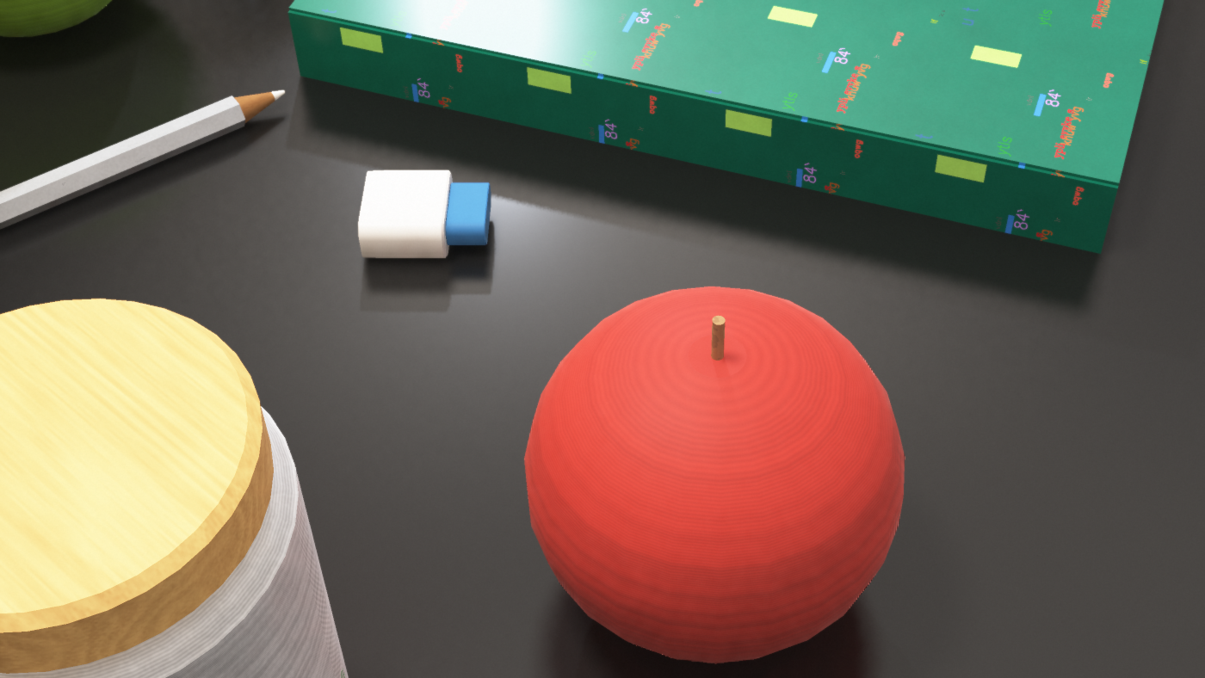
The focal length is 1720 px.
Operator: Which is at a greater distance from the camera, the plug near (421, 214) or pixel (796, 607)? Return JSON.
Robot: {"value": "plug near (421, 214)"}
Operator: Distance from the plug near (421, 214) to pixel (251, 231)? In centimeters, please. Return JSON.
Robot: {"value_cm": 5.1}
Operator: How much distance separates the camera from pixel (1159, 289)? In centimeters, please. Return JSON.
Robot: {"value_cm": 44.9}
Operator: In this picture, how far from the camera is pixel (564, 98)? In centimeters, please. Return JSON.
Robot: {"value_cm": 48.7}
